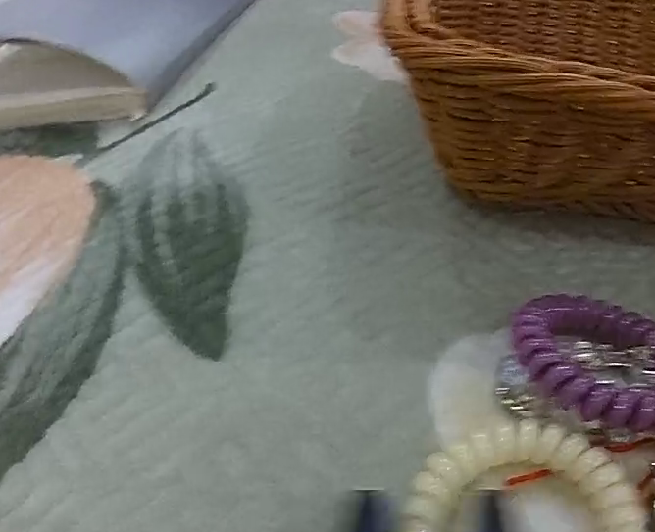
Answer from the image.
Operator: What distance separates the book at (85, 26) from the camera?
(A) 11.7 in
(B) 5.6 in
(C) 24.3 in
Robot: A
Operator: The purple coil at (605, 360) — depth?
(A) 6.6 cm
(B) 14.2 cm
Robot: B
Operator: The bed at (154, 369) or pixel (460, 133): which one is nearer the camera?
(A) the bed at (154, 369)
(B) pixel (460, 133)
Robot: A
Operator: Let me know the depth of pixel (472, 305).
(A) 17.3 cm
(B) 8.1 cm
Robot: A
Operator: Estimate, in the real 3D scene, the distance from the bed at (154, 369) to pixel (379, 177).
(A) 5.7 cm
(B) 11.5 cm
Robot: B
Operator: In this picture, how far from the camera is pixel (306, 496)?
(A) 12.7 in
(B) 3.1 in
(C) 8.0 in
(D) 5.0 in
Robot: D
